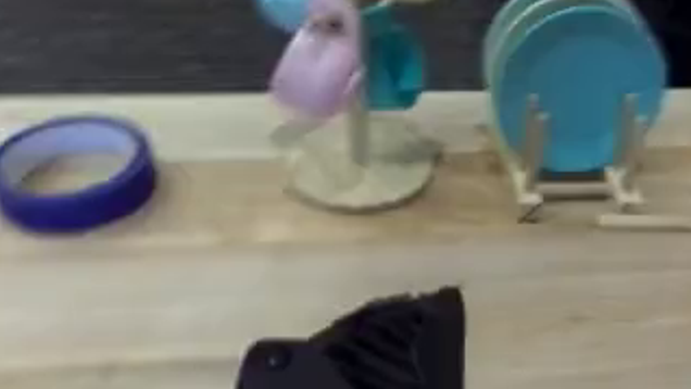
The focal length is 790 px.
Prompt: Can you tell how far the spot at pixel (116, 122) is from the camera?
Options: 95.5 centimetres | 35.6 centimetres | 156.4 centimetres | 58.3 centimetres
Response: 58.3 centimetres

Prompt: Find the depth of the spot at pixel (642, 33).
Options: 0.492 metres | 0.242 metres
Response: 0.492 metres

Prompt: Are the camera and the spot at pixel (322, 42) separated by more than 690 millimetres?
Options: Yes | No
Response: No

